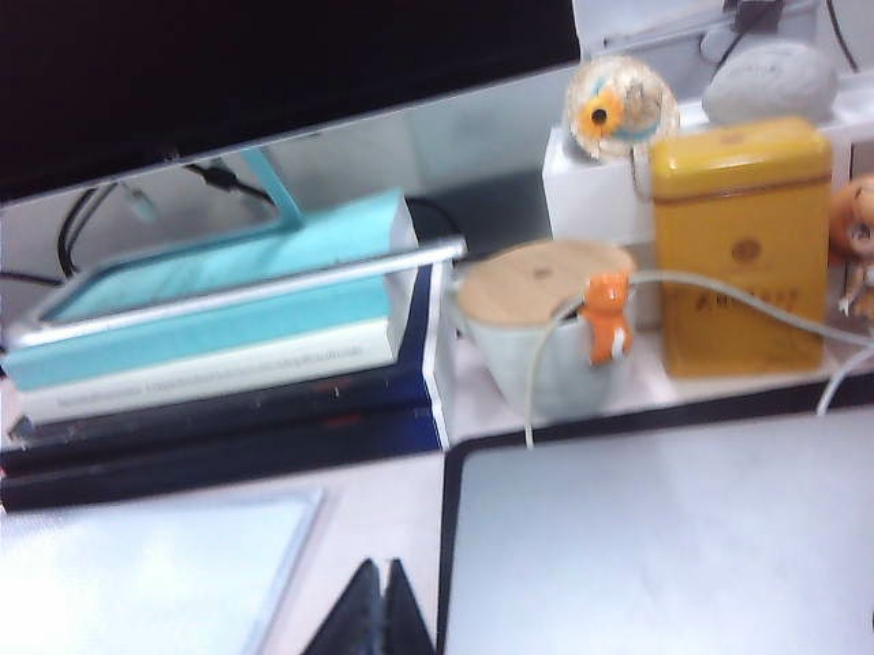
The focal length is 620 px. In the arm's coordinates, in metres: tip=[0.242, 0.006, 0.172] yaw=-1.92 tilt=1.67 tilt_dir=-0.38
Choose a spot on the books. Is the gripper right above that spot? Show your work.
Books: pixel (220, 355)
Going straight down, the gripper lands: below the picture
Error right in the picture ≈ -0.158 m
Error up in the picture ≈ 0.269 m
Picture right, in the arm's axes = (cos(yaw), sin(yaw)) = (cos(-1.92), sin(-1.92)) = (-0.342, -0.940)
Picture up, in the arm's axes = (-sin(yaw), cos(yaw)) = (0.940, -0.342)
Move = error right × picture right + error up × picture up = -0.158 × (-0.342, -0.940) + 0.269 × (0.940, -0.342) = (0.307, 0.057) m
Target = tip + move = (0.242, 0.006) + (0.307, 0.057) = (0.549, 0.063) m
Distance to move = √(0.307² + 0.057²) = 0.312 m
Lined up (within 0.02 m)? 0.312 ≥ 0.02, so no
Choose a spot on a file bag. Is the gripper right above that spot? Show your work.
File bag: pixel (152, 573)
Going straight down, the gripper lands: below the picture
Error right in the picture ≈ -0.189 m
Error up in the picture ≈ 0.169 m
Picture right, in the arm's axes = (cos(yaw), sin(yaw)) = (cos(-1.92), sin(-1.92)) = (-0.342, -0.940)
Picture up, in the arm's axes = (-sin(yaw), cos(yaw)) = (0.940, -0.342)
Move = error right × picture right + error up × picture up = -0.189 × (-0.342, -0.940) + 0.169 × (0.940, -0.342) = (0.223, 0.120) m
Target = tip + move = (0.242, 0.006) + (0.223, 0.120) = (0.465, 0.126) m
Distance to move = √(0.223² + 0.120²) = 0.253 m
Lined up (within 0.02 m)? 0.253 ≥ 0.02, so no
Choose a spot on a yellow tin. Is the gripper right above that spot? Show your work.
Yellow tin: pixel (742, 244)
Going straight down, the gripper lands: below the picture
Error right in the picture ≈ 0.148 m
Error up in the picture ≈ 0.241 m
Picture right, in the arm's axes = (cos(yaw), sin(yaw)) = (cos(-1.92), sin(-1.92)) = (-0.342, -0.940)
Picture up, in the arm's axes = (-sin(yaw), cos(yaw)) = (0.940, -0.342)
Move = error right × picture right + error up × picture up = 0.148 × (-0.342, -0.940) + 0.241 × (0.940, -0.342) = (0.176, -0.222) m
Target = tip + move = (0.242, 0.006) + (0.176, -0.222) = (0.418, -0.216) m
Distance to move = √(0.176² + (-0.222)²) = 0.283 m
Lined up (within 0.02 m)? 0.283 ≥ 0.02, so no
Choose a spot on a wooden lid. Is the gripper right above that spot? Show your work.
Wooden lid: pixel (526, 289)
Going straight down, the gripper lands: below the picture
Error right in the picture ≈ 0.036 m
Error up in the picture ≈ 0.256 m
Picture right, in the arm's axes = (cos(yaw), sin(yaw)) = (cos(-1.92), sin(-1.92)) = (-0.342, -0.940)
Picture up, in the arm's axes = (-sin(yaw), cos(yaw)) = (0.940, -0.342)
Move = error right × picture right + error up × picture up = 0.036 × (-0.342, -0.940) + 0.256 × (0.940, -0.342) = (0.228, -0.121) m
Target = tip + move = (0.242, 0.006) + (0.228, -0.121) = (0.470, -0.115) m
Distance to move = √(0.228² + (-0.121)²) = 0.258 m
Lined up (within 0.02 m)? 0.258 ≥ 0.02, so no
